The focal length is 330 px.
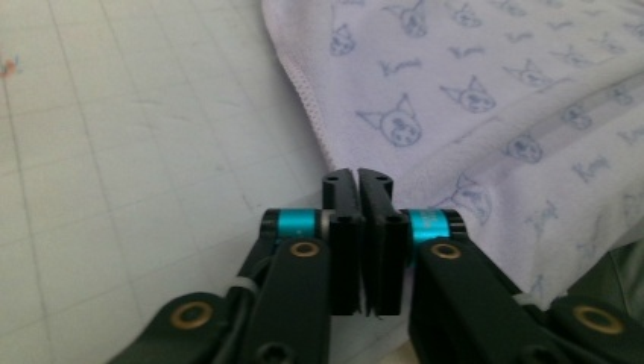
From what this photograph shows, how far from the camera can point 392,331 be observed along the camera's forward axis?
0.304ft

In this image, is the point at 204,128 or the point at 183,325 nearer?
the point at 183,325

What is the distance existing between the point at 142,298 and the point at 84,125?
6.8 centimetres

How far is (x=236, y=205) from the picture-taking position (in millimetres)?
112

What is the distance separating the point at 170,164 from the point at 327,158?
5.5 cm

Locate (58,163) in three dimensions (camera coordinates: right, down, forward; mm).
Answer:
(-86, -6, 106)

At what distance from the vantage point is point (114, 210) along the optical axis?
0.102m

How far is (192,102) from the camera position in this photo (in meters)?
0.133

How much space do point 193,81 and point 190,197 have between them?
57 millimetres

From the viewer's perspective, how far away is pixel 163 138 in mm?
120

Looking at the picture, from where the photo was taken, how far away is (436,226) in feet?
0.257

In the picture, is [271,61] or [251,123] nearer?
[251,123]

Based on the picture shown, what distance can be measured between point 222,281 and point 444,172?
0.084 metres

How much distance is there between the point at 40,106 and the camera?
116mm

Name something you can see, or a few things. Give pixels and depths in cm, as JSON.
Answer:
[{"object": "cloth", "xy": [471, 114], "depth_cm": 15.5}]

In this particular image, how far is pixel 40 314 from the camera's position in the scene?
0.084 meters

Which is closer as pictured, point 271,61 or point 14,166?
point 14,166

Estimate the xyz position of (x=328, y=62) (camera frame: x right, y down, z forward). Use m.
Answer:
(0.003, -0.054, 0.150)
